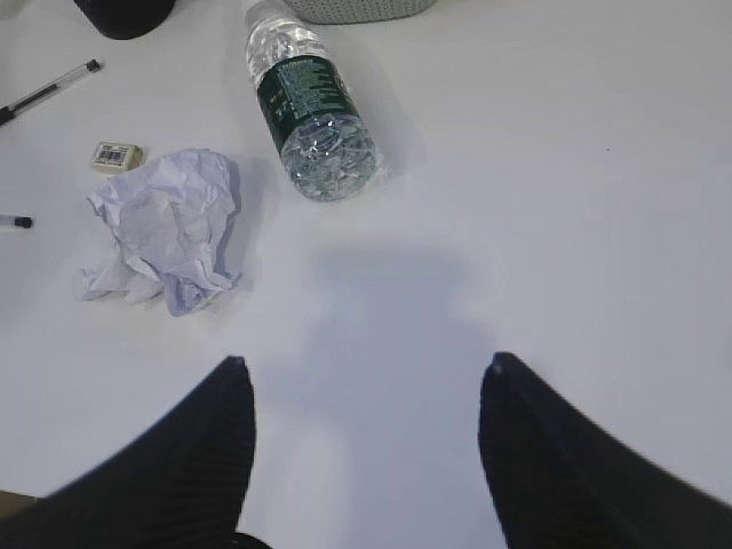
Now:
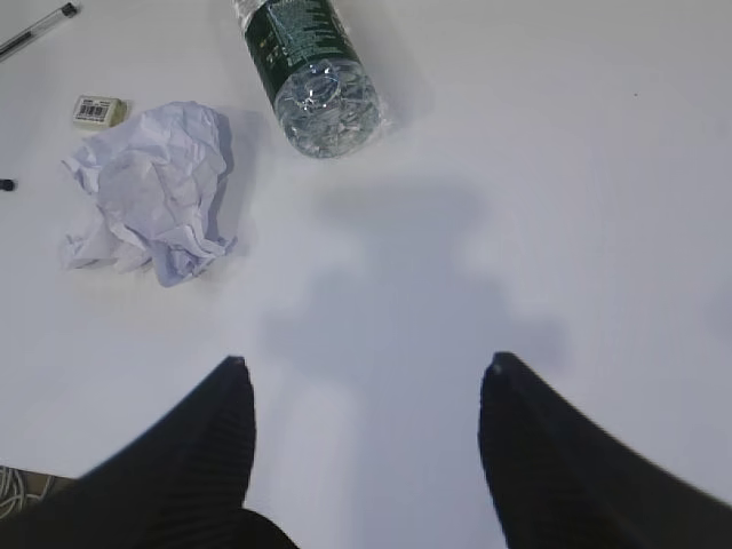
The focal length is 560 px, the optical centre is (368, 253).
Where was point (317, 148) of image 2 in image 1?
[319, 192]
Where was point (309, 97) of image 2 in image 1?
[313, 146]
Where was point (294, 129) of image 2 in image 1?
[299, 175]
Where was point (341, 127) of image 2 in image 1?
[341, 174]
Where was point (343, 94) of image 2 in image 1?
[344, 144]
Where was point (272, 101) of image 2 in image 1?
[279, 149]
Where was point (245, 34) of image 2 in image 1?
[257, 91]
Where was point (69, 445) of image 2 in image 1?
[73, 469]
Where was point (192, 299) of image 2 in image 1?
[198, 329]
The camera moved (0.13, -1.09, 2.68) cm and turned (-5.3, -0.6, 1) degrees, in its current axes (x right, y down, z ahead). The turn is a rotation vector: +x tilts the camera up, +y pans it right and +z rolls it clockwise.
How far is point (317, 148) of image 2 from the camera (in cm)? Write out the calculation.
In image 1: (319, 192)
Lens distortion: small
With the camera's turn undone = (319, 192) rotated by (5.3, 0.6, -1) degrees = (323, 140)
Shift in y = 140 − 148 = -8 px, too small to triangulate
Depth ≈ 33.9 cm
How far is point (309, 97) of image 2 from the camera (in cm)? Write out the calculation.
In image 1: (313, 146)
Lens distortion: small
With the camera's turn undone = (313, 146) rotated by (5.3, 0.6, -1) degrees = (315, 92)
Shift in x = 315 − 309 = 6 px, too small to triangulate
Depth ≈ 30.8 cm
